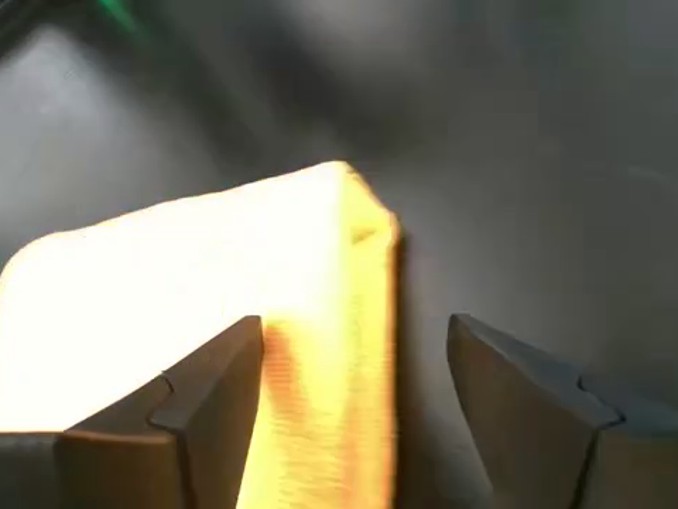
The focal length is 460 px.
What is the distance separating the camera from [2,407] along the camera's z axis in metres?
0.156

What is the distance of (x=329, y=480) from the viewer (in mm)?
104

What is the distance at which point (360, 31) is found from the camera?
17.2cm

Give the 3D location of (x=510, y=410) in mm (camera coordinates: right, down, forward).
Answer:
(29, 27, 80)

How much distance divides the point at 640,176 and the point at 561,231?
22 millimetres

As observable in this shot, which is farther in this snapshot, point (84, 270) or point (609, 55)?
point (84, 270)

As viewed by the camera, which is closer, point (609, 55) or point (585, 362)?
point (585, 362)

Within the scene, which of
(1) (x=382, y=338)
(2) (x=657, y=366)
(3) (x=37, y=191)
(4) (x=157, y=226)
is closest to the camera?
(2) (x=657, y=366)

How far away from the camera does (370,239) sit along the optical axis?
12.8 centimetres

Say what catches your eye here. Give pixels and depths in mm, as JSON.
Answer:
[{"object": "folded orange towel", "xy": [173, 289], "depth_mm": 137}, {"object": "dark worktop", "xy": [567, 156], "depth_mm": 121}]

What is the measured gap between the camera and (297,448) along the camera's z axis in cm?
10.7

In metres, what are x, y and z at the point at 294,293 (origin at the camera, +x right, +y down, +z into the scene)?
(-0.012, 0.010, 0.118)

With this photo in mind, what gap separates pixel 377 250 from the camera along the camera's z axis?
0.129 meters

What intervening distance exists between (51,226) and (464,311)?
0.209m

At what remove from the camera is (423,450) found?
0.111 meters

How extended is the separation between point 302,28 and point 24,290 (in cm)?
15.3

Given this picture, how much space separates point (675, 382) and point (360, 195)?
82 millimetres

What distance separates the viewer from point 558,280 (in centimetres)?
11.1
